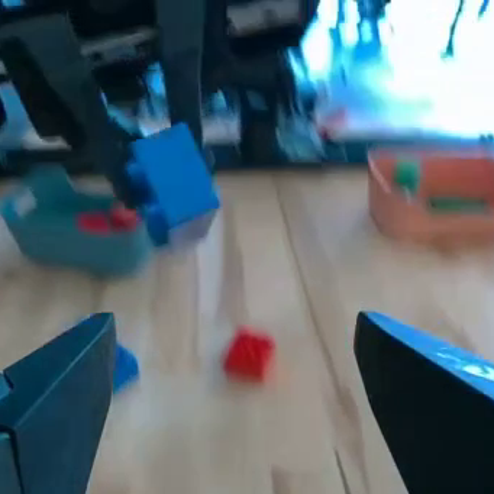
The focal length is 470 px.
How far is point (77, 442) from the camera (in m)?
0.081
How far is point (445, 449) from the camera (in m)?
0.076
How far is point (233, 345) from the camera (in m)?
0.356
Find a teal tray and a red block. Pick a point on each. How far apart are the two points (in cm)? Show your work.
Teal tray: at (42, 204), depth ~ 50.5 cm
Red block: at (249, 357), depth ~ 34.7 cm
Gap in the image plane ~ 24.3 cm
Depth gap = 50.5 - 34.7 = 15.8 cm
Straight-line distance = sqrt(gap in the image plane**2 + depth gap**2) = sqrt(24.3**2 + 15.8**2) = 29.0 cm
